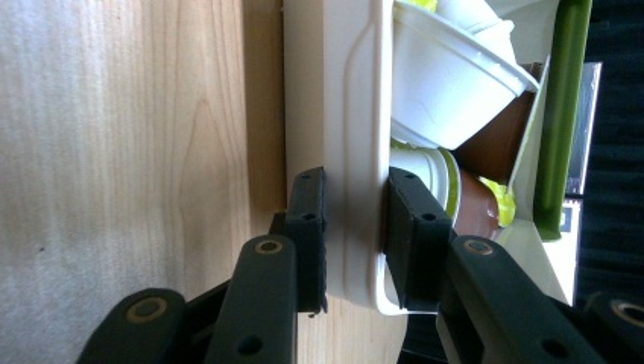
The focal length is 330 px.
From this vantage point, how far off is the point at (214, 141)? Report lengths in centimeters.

11.0

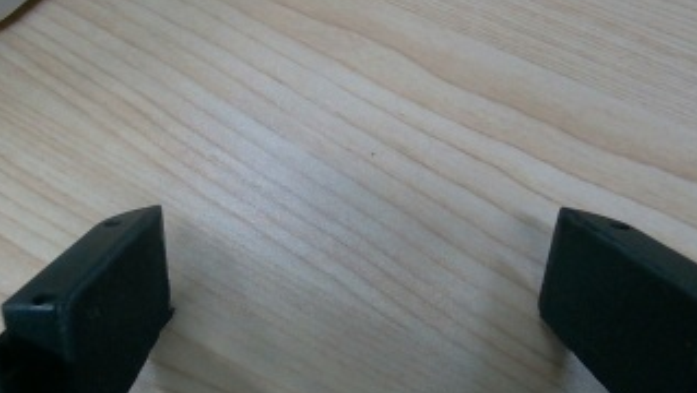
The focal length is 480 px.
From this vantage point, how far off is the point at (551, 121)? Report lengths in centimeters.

13.0

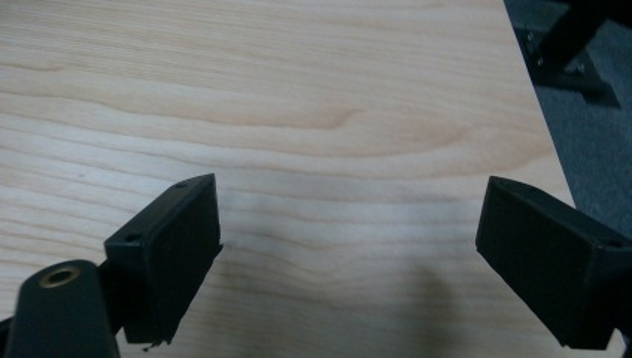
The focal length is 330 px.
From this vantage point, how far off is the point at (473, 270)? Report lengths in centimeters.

11.4

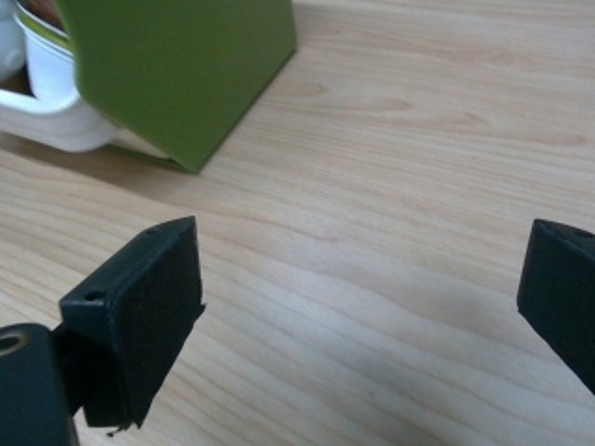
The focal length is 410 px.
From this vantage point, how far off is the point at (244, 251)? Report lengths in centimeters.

16.8

